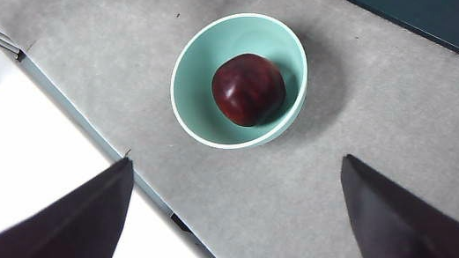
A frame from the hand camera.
Along the gripper's forward direction, how far do the fingertips have left to the bowl @ x=190, y=70?
about 223 millimeters

am I lined up on the bowl @ x=190, y=70 to within 40 millimeters
Return a boolean.
false

Quick check: fingertips to the plum @ x=248, y=89, along the approach axis, how far?
about 186 millimeters

Check whether the end effector's approach axis comes within 30 millimeters of the plum @ x=248, y=89. Return a boolean.
false

